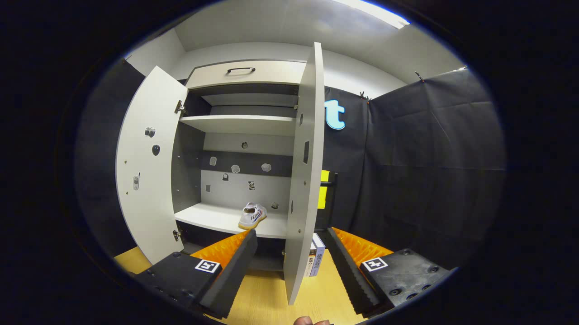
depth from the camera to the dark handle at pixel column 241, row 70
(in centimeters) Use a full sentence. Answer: The distance from the camera to the dark handle at pixel column 241, row 70 is 42.6 centimeters.
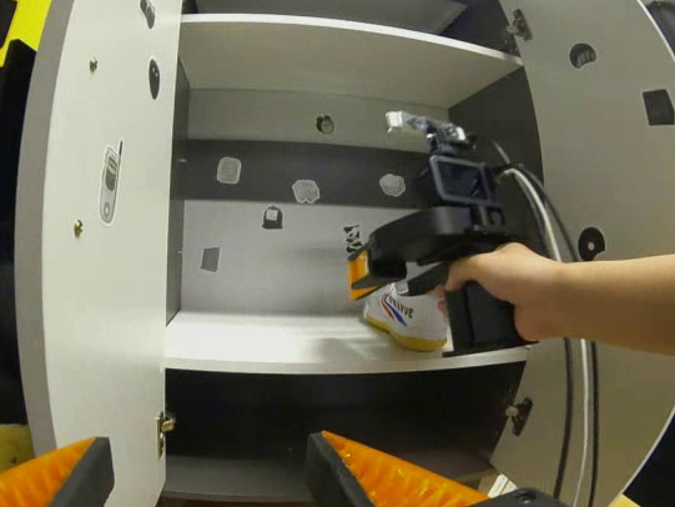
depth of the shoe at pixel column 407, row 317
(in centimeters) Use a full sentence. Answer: The distance from the camera to the shoe at pixel column 407, row 317 is 49.0 centimeters.
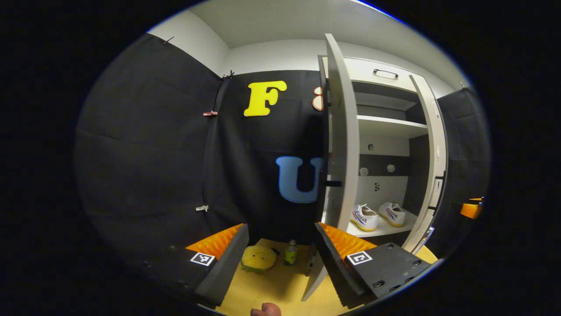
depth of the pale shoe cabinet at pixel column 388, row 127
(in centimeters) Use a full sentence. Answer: The distance from the camera to the pale shoe cabinet at pixel column 388, row 127 is 43.2 centimeters.
